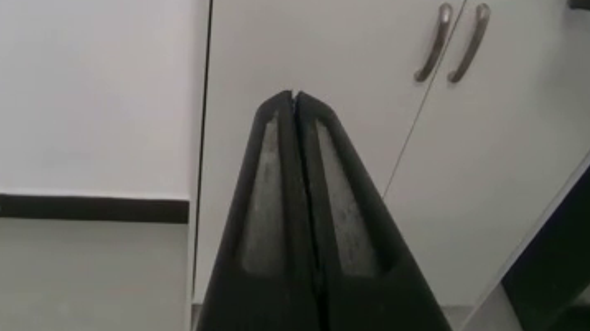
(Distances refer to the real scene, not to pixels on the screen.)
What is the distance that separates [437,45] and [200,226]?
1.298 ft

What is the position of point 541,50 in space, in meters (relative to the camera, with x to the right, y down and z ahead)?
(0.276, -0.131, 0.625)

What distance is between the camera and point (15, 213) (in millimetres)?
1137

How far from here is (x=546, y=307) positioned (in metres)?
1.123

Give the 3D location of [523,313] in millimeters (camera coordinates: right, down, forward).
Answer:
(474, 309, 1193)

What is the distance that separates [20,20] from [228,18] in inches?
19.24

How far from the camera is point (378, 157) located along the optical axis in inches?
28.17

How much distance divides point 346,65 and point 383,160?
0.576 feet

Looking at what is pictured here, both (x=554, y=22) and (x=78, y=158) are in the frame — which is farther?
(x=78, y=158)

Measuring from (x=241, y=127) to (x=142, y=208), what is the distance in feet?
2.026

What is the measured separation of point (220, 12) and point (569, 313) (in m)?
0.995

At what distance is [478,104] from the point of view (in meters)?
0.675

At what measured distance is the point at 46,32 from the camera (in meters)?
0.842

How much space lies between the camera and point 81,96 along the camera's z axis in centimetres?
94.2

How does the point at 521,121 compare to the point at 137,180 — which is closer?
the point at 521,121

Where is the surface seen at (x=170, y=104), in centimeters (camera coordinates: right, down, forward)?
(-23.2, -11.4, 98.1)

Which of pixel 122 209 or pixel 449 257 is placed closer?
pixel 449 257

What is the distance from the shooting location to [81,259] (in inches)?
43.99

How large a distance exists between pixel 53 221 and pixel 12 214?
88mm

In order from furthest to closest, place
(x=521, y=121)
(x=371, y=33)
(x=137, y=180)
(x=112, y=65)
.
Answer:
(x=137, y=180) → (x=112, y=65) → (x=521, y=121) → (x=371, y=33)

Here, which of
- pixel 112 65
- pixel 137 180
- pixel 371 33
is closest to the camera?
pixel 371 33

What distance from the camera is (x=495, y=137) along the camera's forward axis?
0.722 metres

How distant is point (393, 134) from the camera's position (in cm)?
68.9
